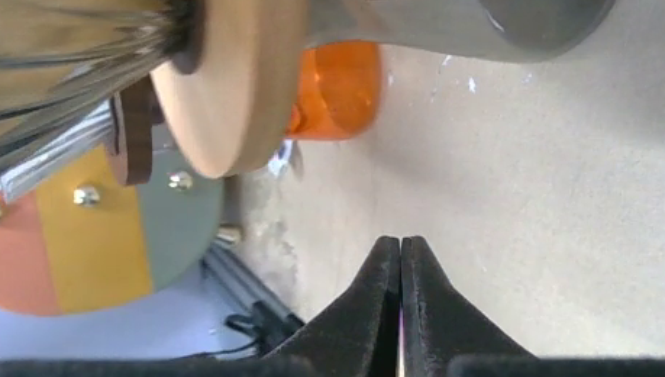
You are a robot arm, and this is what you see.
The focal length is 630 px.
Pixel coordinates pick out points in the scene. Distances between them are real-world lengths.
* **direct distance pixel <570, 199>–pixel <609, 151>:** 3.0 cm
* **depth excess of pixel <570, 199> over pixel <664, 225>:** 3.8 cm
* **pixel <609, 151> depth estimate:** 22.6 cm
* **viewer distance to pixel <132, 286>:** 60.6 cm
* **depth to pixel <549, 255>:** 26.6 cm
